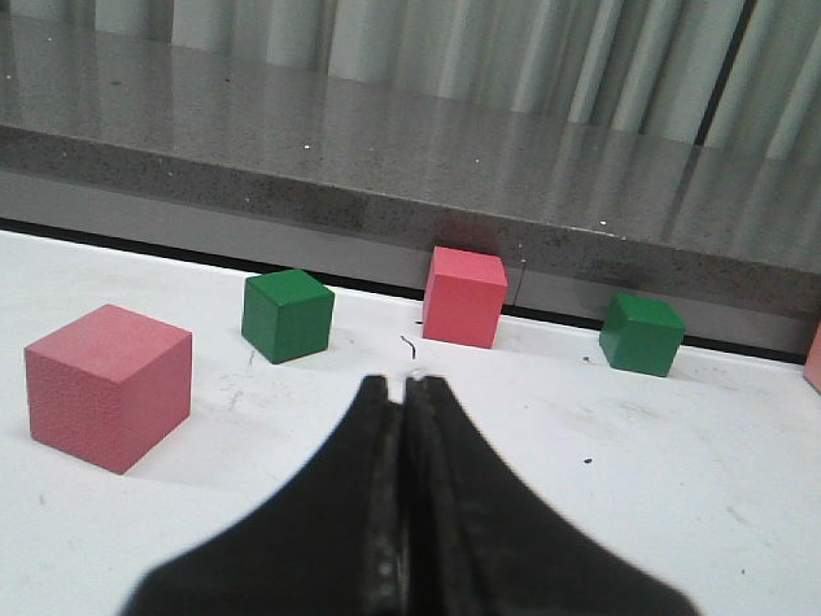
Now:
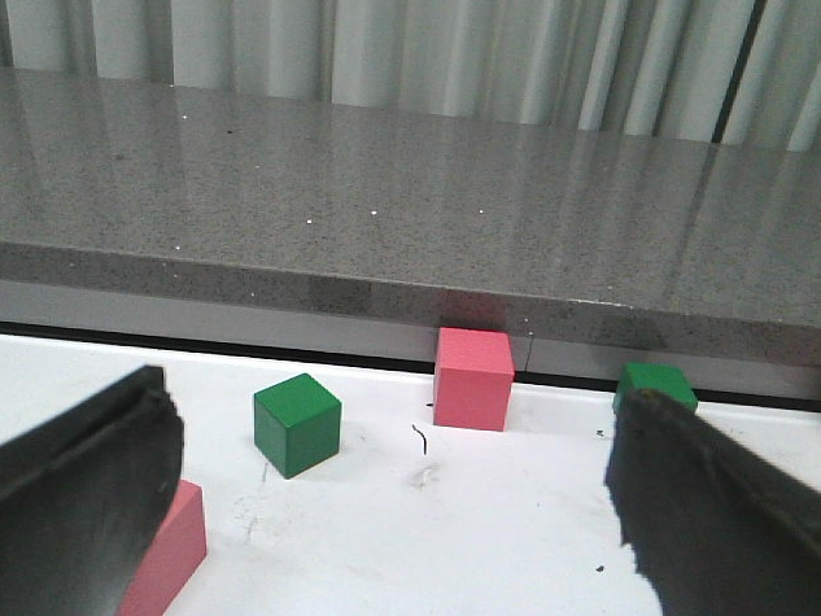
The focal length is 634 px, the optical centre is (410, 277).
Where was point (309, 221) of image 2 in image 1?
[306, 146]
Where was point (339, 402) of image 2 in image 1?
[332, 294]
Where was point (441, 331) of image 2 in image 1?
[435, 250]
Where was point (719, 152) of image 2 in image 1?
[702, 151]
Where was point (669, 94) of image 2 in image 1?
[657, 94]
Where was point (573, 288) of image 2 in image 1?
[568, 220]
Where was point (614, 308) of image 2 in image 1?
[607, 238]
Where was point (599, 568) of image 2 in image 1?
[587, 460]
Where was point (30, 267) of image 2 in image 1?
[20, 154]
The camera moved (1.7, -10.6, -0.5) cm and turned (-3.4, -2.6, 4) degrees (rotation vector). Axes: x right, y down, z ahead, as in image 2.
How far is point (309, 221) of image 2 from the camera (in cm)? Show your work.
Same point in image 1: (306, 146)
Lens distortion: small
With the camera's turn undone = (306, 146) rotated by (3.4, 2.6, -4) degrees = (324, 114)
Shift in y = 114 − 221 = -107 px
Pixels from centre = 114 − 277 = -163 px
Depth = (focal length × move down − pixels from centre × move ahead) ÷ shift = (634 × (-10.6) − (-163) × (-0.5)) ÷ (-107) = (-6720.4 − 81.5) ÷ (-107) = -6801.9 ÷ (-107) = 63.6 cm
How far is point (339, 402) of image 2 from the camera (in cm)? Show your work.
Same point in image 1: (332, 294)
Lens distortion: small
With the camera's turn undone = (332, 294) rotated by (3.4, 2.6, -4) degrees = (361, 261)
Shift in y = 261 − 402 = -141 px
Pixels from centre = 261 − 277 = -16 px
Depth = (focal length × move down − pixels from centre × move ahead) ÷ shift = (634 × (-10.6) − (-16) × (-0.5)) ÷ (-141) = (-6720.4 − 8) ÷ (-141) = -6728.4 ÷ (-141) = 47.7 cm
